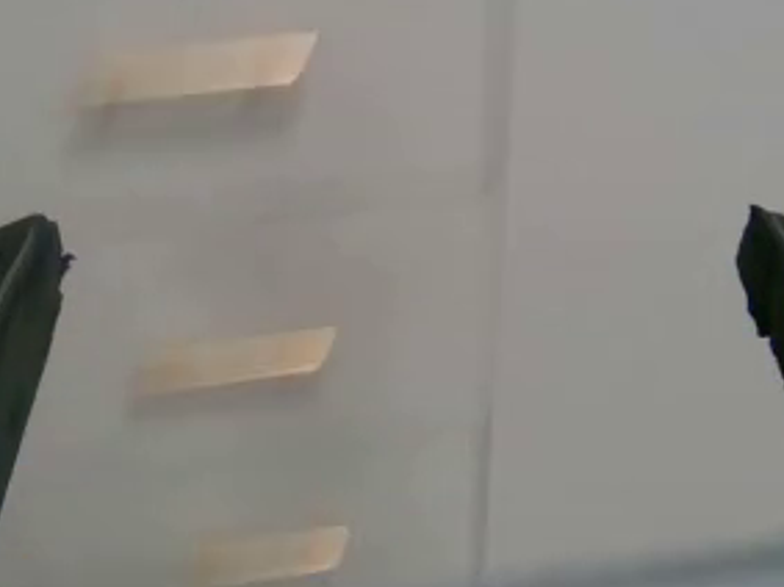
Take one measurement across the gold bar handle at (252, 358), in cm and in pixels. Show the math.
Physical span ≈ 14.4 cm
Opposite edges: (140, 373), (329, 349)
Span in pixels = √((329 - 140)² + (373 - 349)²) = 191 px
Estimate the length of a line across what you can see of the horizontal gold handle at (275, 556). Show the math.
Physical span ≈ 13.9 cm
Opposite edges: (194, 568), (345, 547)
Span in pixels = √((345 - 194)² + (568 - 547)²) = 152 px
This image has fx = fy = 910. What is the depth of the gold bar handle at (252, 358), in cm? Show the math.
Depth = focal length × physical span / span in pixels = 910 × 14.4 / 191 = 68.6 cm
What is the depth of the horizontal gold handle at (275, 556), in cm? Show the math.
Depth = focal length × physical span / span in pixels = 910 × 13.9 / 152 = 83.2 cm
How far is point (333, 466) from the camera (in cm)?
76.6
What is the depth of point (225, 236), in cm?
62.9
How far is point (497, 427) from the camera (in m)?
0.765
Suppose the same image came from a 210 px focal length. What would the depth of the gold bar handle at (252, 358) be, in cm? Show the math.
Depth = focal length × physical span / span in pixels = 210 × 14.4 / 191 = 15.8 cm
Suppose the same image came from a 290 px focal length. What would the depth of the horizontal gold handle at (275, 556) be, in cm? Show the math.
Depth = focal length × physical span / span in pixels = 290 × 13.9 / 152 = 26.5 cm
